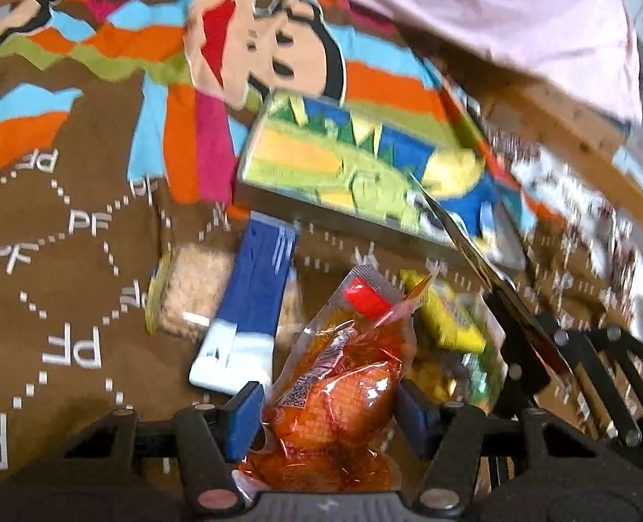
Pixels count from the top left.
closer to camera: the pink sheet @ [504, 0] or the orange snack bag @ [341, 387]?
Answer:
orange snack bag
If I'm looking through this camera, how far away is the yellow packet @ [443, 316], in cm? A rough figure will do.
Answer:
31
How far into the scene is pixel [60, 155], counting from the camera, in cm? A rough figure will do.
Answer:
23
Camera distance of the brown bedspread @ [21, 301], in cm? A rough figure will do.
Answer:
15
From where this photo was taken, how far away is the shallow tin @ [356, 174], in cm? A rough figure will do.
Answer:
48
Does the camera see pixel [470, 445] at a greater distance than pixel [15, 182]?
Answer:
nope
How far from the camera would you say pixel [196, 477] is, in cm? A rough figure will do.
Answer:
6
